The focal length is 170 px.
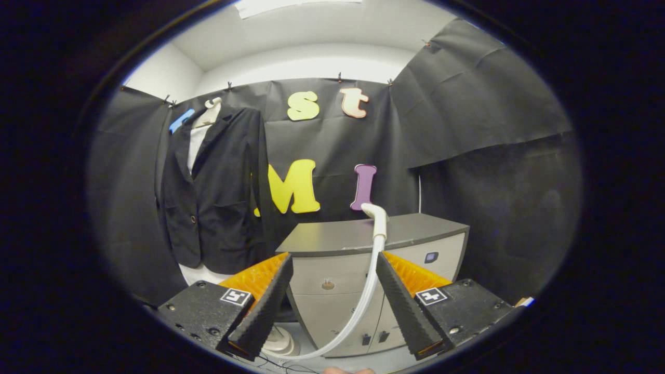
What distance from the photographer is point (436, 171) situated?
74.1cm

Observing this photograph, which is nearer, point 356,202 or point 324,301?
point 324,301

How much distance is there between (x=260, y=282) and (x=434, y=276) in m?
0.121

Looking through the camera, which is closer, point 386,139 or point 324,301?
point 324,301

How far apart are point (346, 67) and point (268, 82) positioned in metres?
0.585

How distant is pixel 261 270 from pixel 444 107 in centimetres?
83.5

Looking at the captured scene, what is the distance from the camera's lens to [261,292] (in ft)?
0.249

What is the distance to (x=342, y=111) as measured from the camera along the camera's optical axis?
0.896 metres

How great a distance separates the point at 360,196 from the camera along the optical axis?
3.016 ft

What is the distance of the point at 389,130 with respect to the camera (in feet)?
3.054

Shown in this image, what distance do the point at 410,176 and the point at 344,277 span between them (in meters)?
0.744

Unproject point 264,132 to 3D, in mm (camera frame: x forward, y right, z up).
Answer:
(503, -250, 222)

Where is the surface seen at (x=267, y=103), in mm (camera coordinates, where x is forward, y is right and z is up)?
(838, -430, 613)

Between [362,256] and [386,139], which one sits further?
[386,139]

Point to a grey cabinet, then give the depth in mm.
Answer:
(363, 236), 445 mm

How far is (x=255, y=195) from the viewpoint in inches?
17.50

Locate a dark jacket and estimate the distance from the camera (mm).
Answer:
[215,192], 386 mm

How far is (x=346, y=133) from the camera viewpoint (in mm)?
887

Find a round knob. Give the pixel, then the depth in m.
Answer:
(327, 284), 0.357 m

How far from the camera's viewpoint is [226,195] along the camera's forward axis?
0.393 meters
